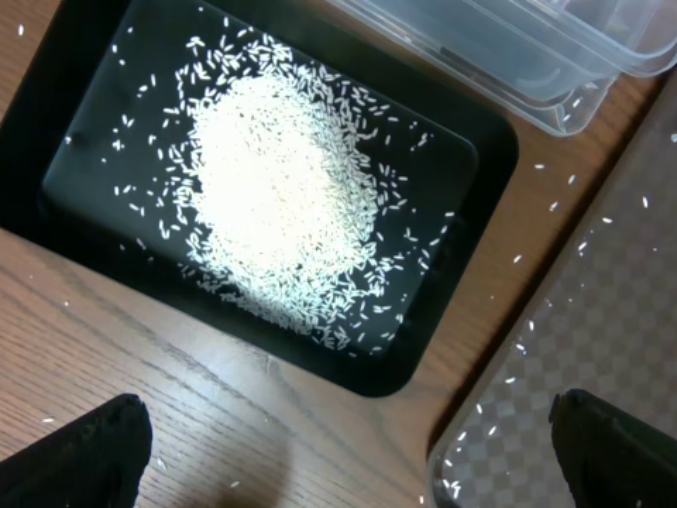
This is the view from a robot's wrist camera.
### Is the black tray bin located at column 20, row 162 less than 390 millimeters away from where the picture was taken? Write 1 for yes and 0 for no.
1

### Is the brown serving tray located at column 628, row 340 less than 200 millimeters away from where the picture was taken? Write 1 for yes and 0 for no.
0

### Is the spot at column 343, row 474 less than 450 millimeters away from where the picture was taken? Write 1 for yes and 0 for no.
1

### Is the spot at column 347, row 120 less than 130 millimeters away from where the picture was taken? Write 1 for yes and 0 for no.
0

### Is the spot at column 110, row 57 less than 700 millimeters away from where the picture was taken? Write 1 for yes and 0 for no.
1

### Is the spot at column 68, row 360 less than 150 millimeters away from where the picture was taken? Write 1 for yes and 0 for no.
0

